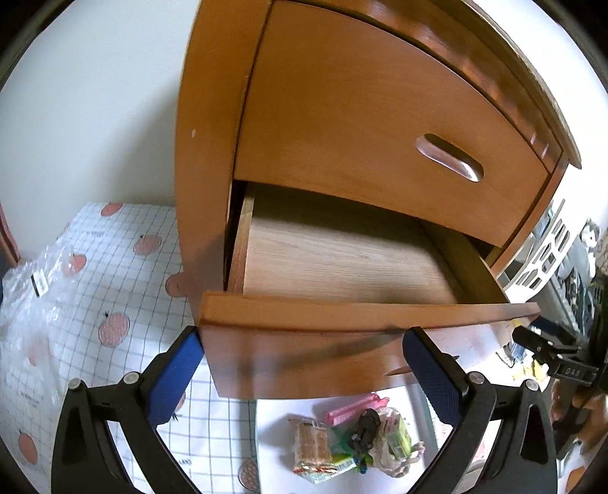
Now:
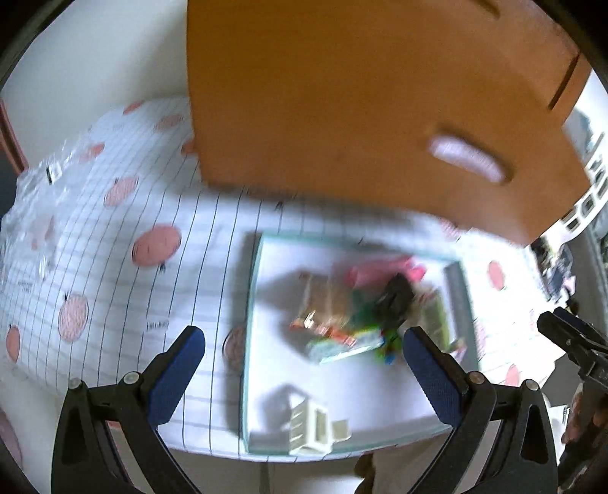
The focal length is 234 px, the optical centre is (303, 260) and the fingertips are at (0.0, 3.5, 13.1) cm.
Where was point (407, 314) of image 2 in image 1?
[375, 441]
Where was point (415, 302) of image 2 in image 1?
[381, 429]
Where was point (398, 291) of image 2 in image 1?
[367, 426]
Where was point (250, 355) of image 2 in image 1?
[261, 480]
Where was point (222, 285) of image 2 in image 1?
[229, 433]
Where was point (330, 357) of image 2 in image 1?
[320, 479]
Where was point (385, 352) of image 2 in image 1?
[360, 466]
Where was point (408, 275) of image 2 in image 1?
[375, 407]
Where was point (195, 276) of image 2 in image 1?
[205, 426]
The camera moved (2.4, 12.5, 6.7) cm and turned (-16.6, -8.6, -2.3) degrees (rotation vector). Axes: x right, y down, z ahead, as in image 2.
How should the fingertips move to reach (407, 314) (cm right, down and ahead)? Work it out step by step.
Match in image 1: (375, 441)
Lens distortion: too large to triangulate
Depth: about 22.6 cm
Right of the camera: about 11.0 cm
Down from the camera: about 5.6 cm
Offset = (right, down, depth) - fingertips = (11.0, 5.6, 22.6) - (0.0, 3.5, 13.1) = (11.0, 2.1, 9.5) cm
Would closing now pinch that exact spot? no
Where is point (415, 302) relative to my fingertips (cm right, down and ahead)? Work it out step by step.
Match in image 1: (381, 429)
Lens distortion: too large to triangulate
Depth: about 23.9 cm
Right of the camera: about 12.5 cm
Down from the camera: about 4.7 cm
Offset = (right, down, depth) - fingertips = (12.5, 4.7, 23.9) - (0.0, 3.5, 13.1) = (12.5, 1.2, 10.8) cm
Would closing now pinch that exact spot? no
